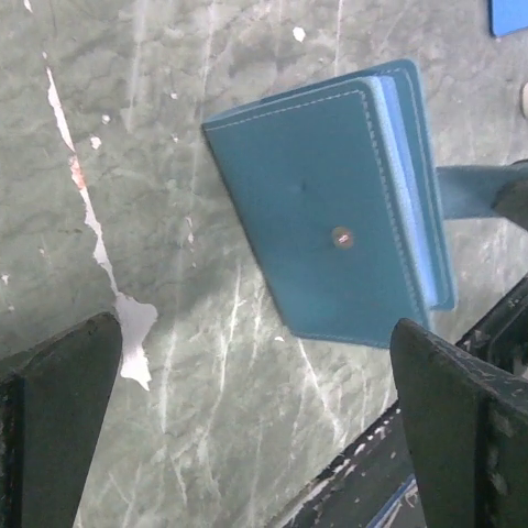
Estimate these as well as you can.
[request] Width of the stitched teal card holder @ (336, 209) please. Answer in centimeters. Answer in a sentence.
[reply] The width across the stitched teal card holder @ (336, 209) works out to 7.9 centimeters.
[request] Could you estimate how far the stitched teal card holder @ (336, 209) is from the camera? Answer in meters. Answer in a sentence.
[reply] The z-distance from the camera to the stitched teal card holder @ (336, 209) is 0.171 meters.
